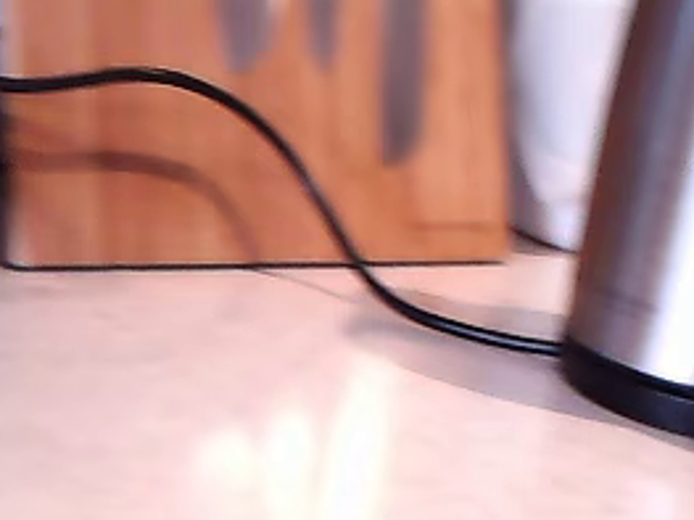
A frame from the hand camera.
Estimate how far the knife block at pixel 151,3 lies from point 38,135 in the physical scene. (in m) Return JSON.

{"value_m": 0.091}

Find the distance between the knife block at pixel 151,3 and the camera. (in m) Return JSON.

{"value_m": 0.651}

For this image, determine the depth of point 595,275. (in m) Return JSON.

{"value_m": 0.487}

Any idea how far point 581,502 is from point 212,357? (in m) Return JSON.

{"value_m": 0.185}

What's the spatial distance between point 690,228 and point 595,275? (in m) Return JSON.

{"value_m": 0.055}

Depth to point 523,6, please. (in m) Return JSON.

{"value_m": 0.767}

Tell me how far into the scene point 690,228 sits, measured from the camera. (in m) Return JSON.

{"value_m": 0.443}

